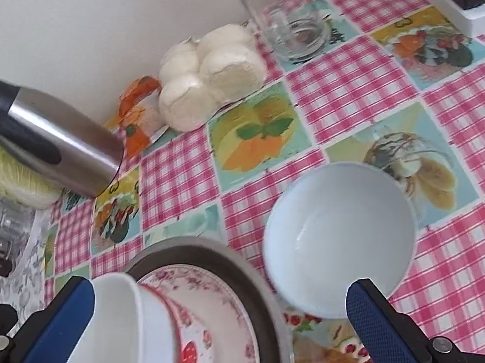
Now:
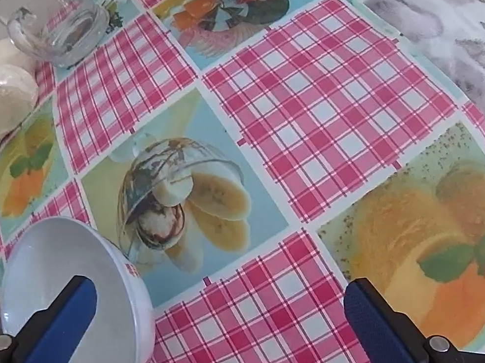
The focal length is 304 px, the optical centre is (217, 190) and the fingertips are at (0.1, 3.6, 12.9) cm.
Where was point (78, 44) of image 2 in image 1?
[308, 46]
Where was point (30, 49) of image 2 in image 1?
[277, 40]
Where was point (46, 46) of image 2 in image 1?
[292, 41]
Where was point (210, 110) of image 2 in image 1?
[430, 118]
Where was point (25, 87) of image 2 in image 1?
[262, 68]
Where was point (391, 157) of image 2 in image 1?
out of view
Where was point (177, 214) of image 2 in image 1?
[409, 182]
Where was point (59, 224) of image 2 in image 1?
[349, 171]
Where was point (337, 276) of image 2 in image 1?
out of view
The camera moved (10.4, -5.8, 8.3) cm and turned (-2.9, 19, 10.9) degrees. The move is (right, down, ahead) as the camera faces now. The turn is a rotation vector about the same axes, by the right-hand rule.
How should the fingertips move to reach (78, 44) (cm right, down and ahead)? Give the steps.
Same point in image 1: (308, 46)
Lens distortion: too large to triangulate
Depth by eye ≈ 25.3 cm
Right of the camera ≈ -13.8 cm
Down from the camera ≈ -14.5 cm
Offset = (right, down, depth) - fingertips = (-13.8, -14.5, 25.3) - (0.1, 3.6, 12.9) = (-13.9, -18.1, 12.4) cm
If I closed now, would that point be between the fingertips? no
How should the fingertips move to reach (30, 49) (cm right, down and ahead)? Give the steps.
Same point in image 1: (277, 40)
Lens distortion: too large to triangulate
Depth by eye ≈ 20.0 cm
Right of the camera ≈ -15.8 cm
Down from the camera ≈ -12.0 cm
Offset = (right, down, depth) - fingertips = (-15.8, -12.0, 20.0) - (0.1, 3.6, 12.9) = (-15.9, -15.6, 7.1) cm
If I closed now, would that point be between the fingertips? no
